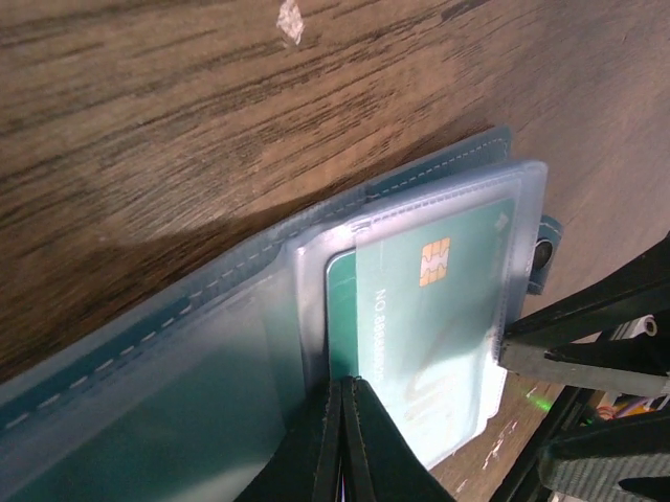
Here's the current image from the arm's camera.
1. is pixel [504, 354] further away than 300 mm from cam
no
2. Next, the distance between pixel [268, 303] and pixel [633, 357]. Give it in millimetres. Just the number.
130
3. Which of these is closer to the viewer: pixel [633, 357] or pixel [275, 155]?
pixel [275, 155]
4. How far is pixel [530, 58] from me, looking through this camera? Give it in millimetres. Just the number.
115
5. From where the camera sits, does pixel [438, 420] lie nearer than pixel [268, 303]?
no
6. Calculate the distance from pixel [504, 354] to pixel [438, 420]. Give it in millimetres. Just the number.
29
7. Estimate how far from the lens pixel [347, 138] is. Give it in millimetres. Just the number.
78
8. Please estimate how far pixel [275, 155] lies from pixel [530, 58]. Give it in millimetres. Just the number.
89
